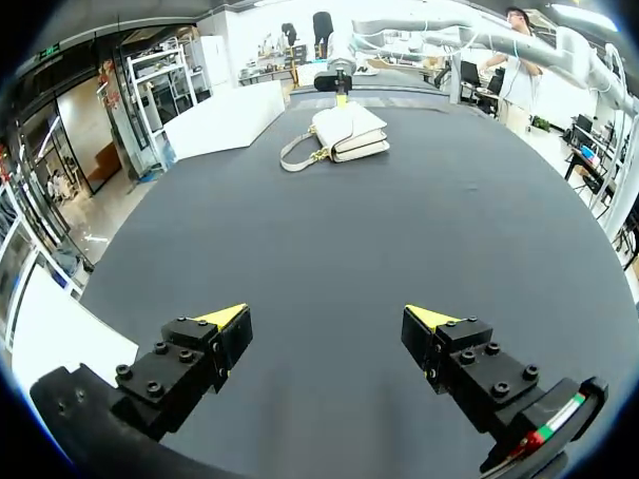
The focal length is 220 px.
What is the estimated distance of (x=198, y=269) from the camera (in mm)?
303

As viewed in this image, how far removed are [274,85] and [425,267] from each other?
832 millimetres

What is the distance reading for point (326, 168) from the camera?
1.489ft

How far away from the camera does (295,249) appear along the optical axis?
31.2 cm

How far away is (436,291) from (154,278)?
425 millimetres

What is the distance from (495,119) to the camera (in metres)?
0.701

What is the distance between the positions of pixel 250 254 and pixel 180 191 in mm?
337

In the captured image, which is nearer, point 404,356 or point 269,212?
point 404,356

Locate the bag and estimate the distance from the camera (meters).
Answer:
(349, 132), 0.441 meters

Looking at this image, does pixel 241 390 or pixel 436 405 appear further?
pixel 241 390

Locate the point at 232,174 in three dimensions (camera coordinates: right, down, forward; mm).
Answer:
(-210, -154, 492)

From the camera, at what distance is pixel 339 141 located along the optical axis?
0.439 meters

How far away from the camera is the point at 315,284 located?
0.884 ft

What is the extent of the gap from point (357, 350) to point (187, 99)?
432.7cm

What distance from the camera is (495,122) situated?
66.1 cm

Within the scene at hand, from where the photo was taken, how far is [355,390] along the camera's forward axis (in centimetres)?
17.9

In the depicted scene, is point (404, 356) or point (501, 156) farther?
point (501, 156)

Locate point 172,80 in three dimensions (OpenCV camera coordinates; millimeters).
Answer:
(-2494, -2613, 2393)
